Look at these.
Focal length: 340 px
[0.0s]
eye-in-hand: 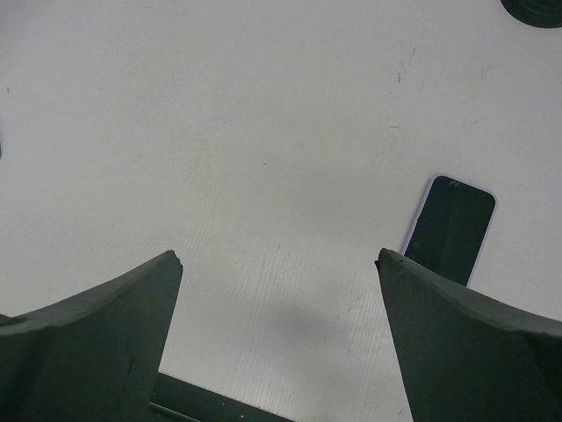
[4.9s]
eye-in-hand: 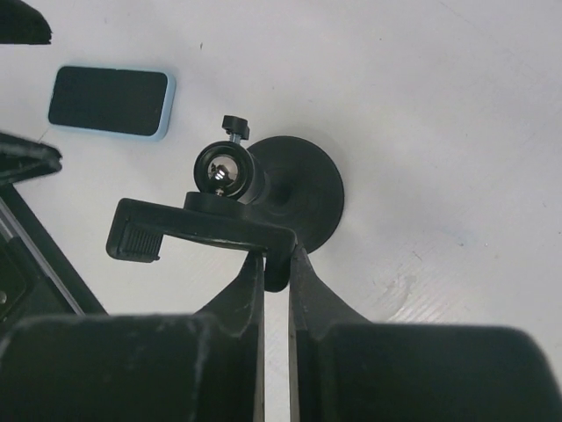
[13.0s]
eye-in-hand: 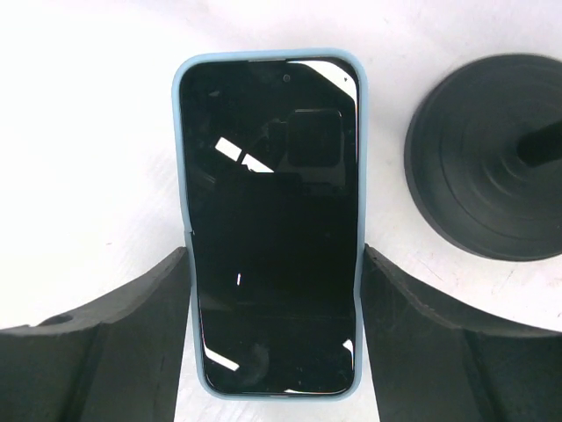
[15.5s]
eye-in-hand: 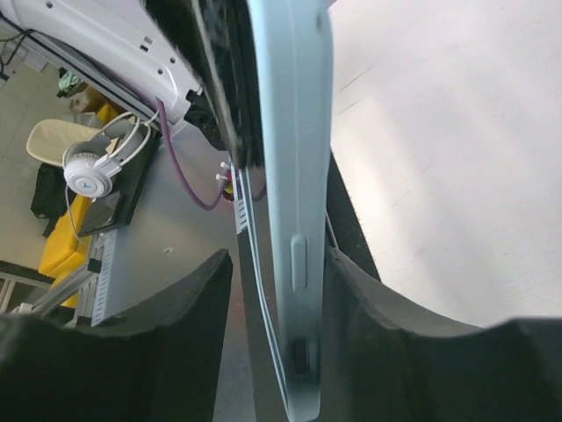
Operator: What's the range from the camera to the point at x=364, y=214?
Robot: From the viewpoint of this photo, the point at x=364, y=214 is 36.0 centimeters away.
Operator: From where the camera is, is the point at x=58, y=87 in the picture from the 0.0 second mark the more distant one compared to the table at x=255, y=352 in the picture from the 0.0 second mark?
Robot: Yes.
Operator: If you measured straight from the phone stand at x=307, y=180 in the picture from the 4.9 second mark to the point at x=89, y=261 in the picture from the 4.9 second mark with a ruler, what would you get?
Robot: Between the phone stand at x=307, y=180 in the picture from the 4.9 second mark and the point at x=89, y=261 in the picture from the 4.9 second mark, the distance is 25.6 centimeters.
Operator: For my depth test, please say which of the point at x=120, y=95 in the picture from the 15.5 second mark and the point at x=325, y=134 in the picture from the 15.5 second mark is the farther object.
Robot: Comparing the point at x=325, y=134 in the picture from the 15.5 second mark and the point at x=120, y=95 in the picture from the 15.5 second mark, the more distant object is the point at x=120, y=95 in the picture from the 15.5 second mark.
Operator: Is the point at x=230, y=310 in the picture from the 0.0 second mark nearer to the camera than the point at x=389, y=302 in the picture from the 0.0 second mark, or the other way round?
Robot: Of the point at x=389, y=302 in the picture from the 0.0 second mark and the point at x=230, y=310 in the picture from the 0.0 second mark, nearest the camera position is the point at x=389, y=302 in the picture from the 0.0 second mark.
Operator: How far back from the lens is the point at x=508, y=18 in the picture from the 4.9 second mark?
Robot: By my estimate, the point at x=508, y=18 in the picture from the 4.9 second mark is 28.8 centimeters from the camera.
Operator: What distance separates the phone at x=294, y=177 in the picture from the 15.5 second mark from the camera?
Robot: The phone at x=294, y=177 in the picture from the 15.5 second mark has a depth from the camera of 6.8 centimeters.
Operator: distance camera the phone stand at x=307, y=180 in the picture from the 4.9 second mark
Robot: The distance from the camera to the phone stand at x=307, y=180 in the picture from the 4.9 second mark is 30.8 centimeters.
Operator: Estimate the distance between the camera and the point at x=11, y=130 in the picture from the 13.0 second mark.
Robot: Relative to the camera, the point at x=11, y=130 in the picture from the 13.0 second mark sits at a depth of 19.6 centimeters.
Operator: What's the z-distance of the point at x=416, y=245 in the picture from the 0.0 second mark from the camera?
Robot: The camera sees the point at x=416, y=245 in the picture from the 0.0 second mark at a depth of 36.2 centimeters.
